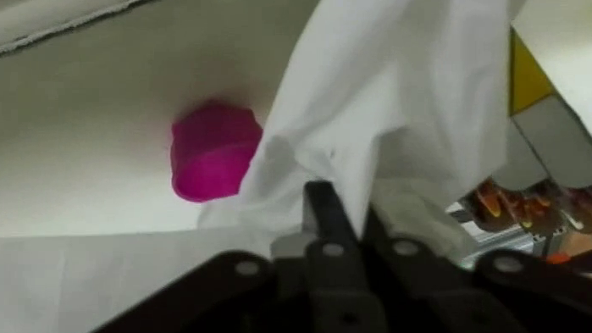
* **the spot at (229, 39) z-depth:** 28.8 cm.
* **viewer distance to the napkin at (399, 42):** 15.0 cm.
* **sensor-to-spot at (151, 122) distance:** 32.2 cm.
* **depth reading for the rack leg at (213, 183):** Not in view.
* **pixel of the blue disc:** Blue disc not visible.
